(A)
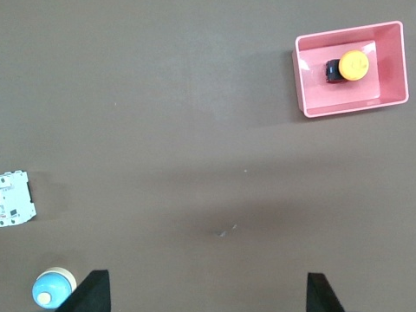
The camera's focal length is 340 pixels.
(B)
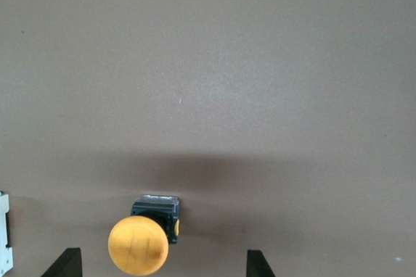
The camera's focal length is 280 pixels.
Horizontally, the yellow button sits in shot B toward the left.
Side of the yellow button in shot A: right.
